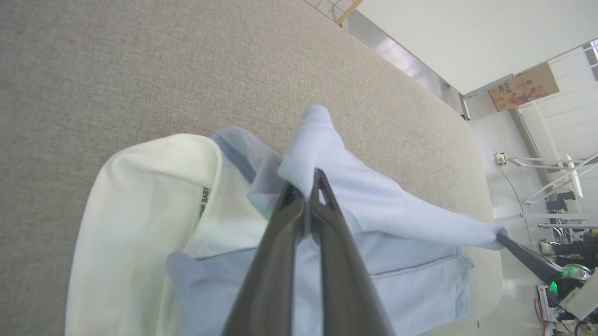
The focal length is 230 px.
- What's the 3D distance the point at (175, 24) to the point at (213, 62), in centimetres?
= 4.6
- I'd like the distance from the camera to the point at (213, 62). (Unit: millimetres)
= 211
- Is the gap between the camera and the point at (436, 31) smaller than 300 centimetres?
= yes
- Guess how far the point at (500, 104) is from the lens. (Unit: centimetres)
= 218.5
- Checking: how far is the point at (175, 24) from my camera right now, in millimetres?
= 200
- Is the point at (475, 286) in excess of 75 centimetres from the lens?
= no
